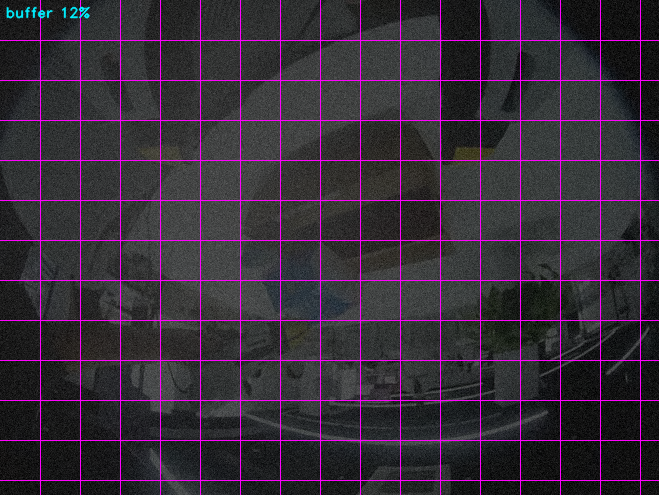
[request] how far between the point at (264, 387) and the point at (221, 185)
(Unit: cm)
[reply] Roughly 658.4 cm.
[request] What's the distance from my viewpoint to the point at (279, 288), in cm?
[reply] Roughly 28.6 cm.
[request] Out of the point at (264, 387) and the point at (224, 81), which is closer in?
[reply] The point at (224, 81).
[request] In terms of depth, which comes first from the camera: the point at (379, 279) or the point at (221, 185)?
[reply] The point at (221, 185).
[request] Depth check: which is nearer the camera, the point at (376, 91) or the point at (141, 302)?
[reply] The point at (376, 91).
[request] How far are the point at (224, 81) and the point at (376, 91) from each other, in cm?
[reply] Roughly 19.4 cm.
